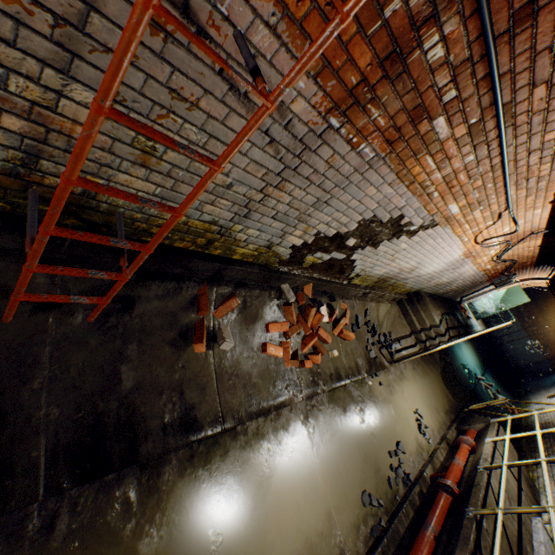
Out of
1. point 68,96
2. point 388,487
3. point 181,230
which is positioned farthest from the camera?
point 388,487

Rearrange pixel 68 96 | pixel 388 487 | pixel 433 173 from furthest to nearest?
pixel 388 487
pixel 433 173
pixel 68 96

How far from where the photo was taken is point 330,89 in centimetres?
149

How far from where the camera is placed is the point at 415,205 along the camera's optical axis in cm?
295

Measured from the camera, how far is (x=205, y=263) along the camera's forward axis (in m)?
2.51

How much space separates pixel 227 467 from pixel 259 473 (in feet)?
1.23

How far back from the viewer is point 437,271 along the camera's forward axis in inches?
235

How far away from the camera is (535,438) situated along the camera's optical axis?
8062 millimetres

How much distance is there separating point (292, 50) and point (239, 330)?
2.41 metres

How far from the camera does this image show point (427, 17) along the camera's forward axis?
50.7 inches

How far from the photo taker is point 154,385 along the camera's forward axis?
86.4 inches

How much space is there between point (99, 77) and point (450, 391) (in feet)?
32.3

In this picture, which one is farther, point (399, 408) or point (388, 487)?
point (399, 408)

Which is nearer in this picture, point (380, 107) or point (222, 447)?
point (380, 107)

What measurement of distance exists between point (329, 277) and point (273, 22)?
330 centimetres

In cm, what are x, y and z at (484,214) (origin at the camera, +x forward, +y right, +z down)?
(372, 277, -84)

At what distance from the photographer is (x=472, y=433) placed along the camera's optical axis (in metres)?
6.03

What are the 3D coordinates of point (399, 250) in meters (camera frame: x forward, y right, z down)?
(4.05, 1.78, -0.40)

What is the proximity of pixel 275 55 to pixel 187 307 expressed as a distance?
6.50ft

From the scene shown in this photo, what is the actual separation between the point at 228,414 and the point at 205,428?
27 cm

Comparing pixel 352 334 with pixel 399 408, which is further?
pixel 399 408

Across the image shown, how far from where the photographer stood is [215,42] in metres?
1.15

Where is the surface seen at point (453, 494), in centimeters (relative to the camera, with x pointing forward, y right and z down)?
(392, 248, 307)
